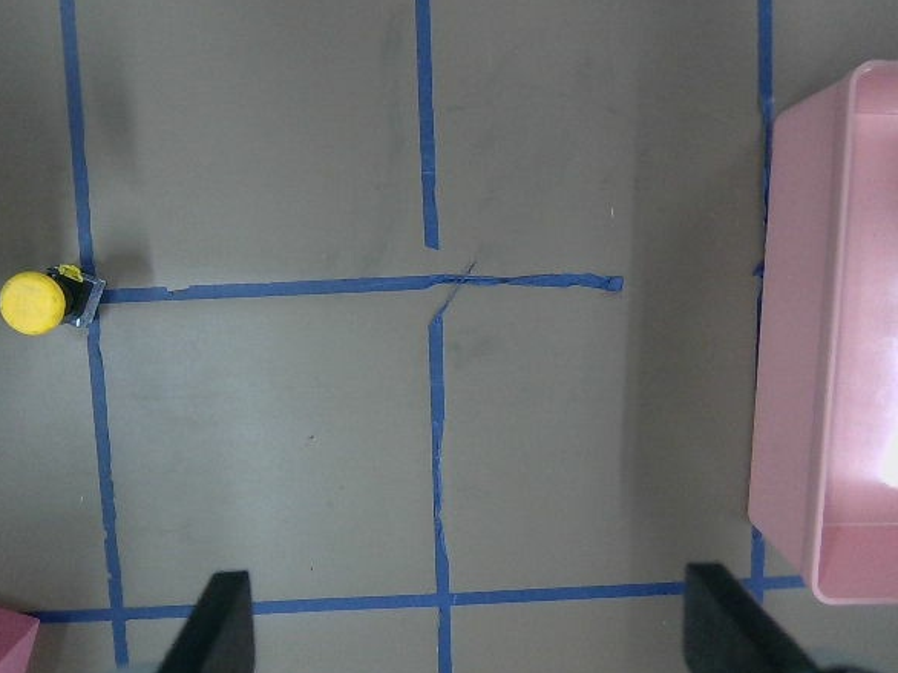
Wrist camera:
Input: Is the yellow cap right of the gripper or left of it?
Output: Left.
Input: wrist camera vertical offset from the tool axis to the yellow cap
Output: Up 4.7 centimetres.
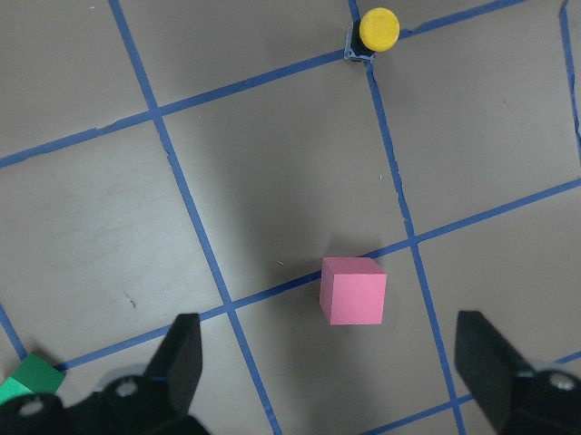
Input: Is the yellow cap right of the gripper or left of it?
Output: Right.
Input: wrist camera vertical offset from the tool axis to the yellow cap
Output: Up 16.3 centimetres.
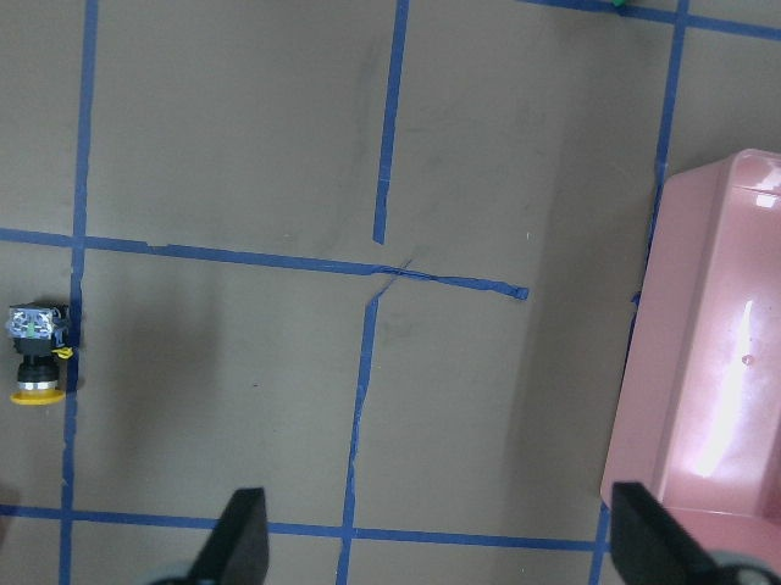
Input: Is the yellow cap right of the gripper or left of it?
Output: Left.
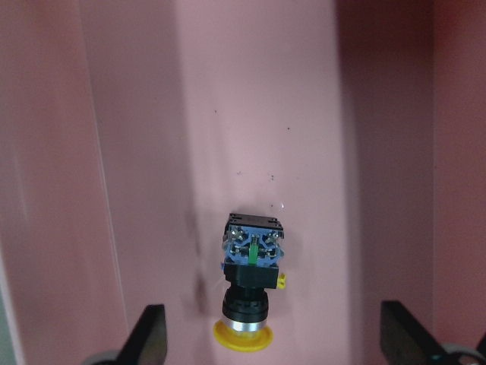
Input: Is the yellow cap at (238, 341) right of the gripper or left of it?
Output: Left.
